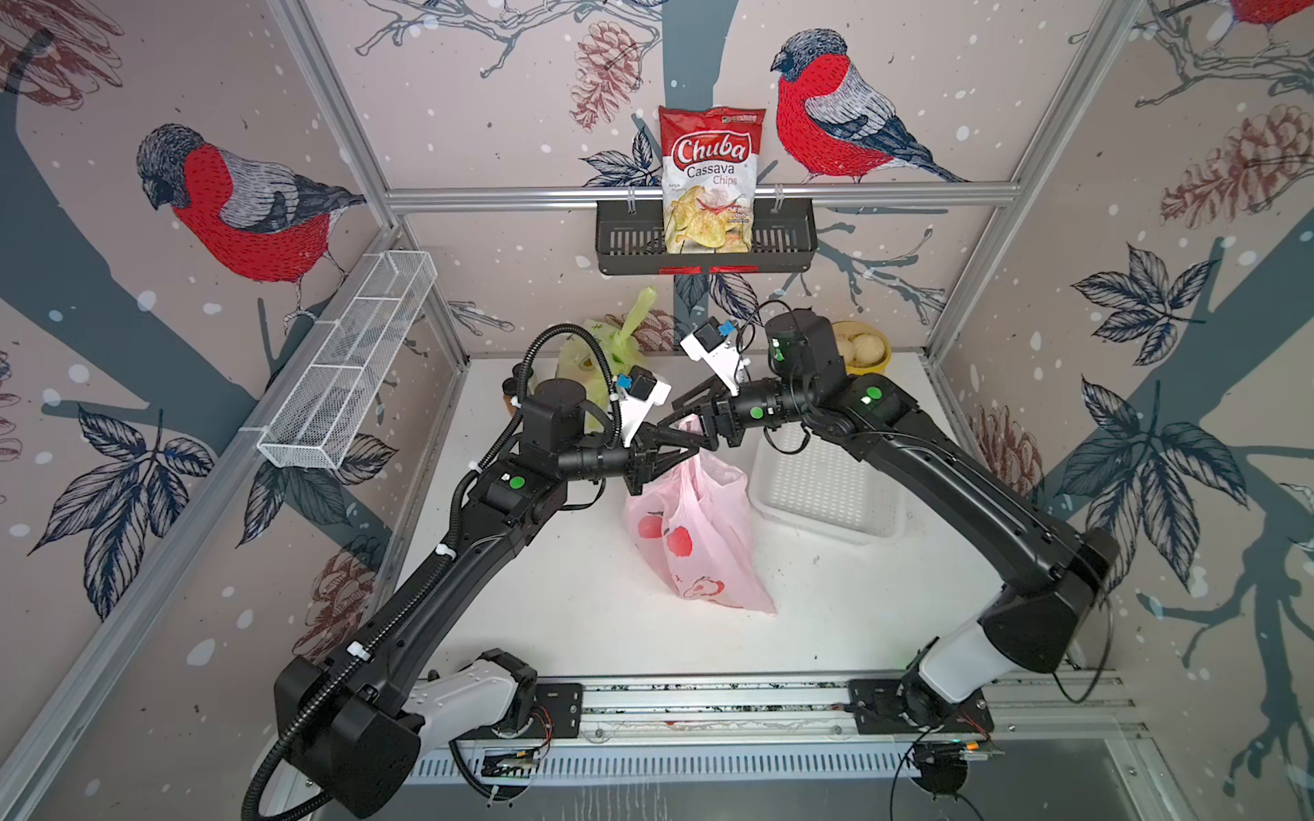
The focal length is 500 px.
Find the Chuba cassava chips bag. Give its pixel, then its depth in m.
(707, 200), 0.866 m
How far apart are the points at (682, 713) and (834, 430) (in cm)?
53.5
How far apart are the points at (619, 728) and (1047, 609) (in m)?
0.595
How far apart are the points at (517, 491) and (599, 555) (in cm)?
43.2
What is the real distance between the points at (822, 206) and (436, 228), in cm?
79.3
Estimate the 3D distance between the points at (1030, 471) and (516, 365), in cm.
105.9
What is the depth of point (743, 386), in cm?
59.8
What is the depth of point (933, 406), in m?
1.151
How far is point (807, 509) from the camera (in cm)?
96.1
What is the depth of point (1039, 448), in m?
0.942
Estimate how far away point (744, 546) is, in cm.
74.6
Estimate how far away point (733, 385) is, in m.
0.584
